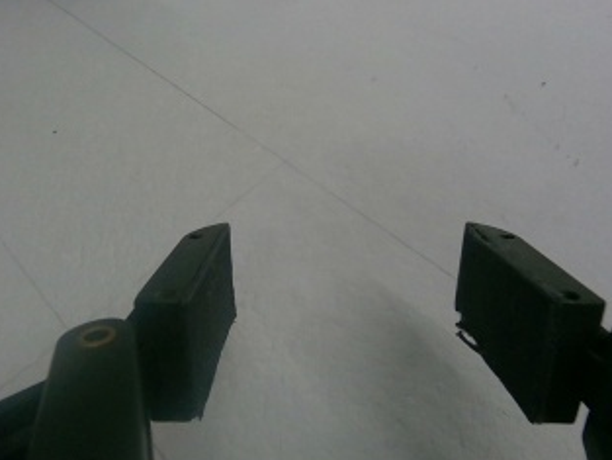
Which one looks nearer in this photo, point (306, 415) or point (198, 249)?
point (198, 249)

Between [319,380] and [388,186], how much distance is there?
7.4cm

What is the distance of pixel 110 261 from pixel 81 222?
0.022 m

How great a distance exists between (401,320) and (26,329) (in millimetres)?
117

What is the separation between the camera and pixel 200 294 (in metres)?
0.070

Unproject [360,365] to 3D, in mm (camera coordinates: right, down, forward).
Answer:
(16, 39, 123)

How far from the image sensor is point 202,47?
0.689ft

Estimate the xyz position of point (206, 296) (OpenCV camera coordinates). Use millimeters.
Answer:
(-17, 12, 74)

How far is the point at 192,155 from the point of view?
0.170m

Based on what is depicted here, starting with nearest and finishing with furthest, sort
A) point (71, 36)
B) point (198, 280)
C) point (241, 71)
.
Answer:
point (198, 280) → point (241, 71) → point (71, 36)

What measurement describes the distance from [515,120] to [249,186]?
0.367 feet

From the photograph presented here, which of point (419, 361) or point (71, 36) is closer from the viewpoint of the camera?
point (419, 361)

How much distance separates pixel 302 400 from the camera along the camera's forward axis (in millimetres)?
118

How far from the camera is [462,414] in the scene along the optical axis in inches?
4.51

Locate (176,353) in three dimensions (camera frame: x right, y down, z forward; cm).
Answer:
(-2.0, 1.9, 6.5)

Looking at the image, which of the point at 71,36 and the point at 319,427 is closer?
the point at 319,427

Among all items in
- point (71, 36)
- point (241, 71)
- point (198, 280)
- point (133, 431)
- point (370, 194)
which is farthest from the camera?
point (71, 36)

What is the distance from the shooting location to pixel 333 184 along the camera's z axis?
0.159 metres

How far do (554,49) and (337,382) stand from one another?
0.184 m

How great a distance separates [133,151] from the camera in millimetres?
173

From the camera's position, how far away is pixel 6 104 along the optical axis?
19.3 centimetres

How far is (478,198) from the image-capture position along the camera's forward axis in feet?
0.501
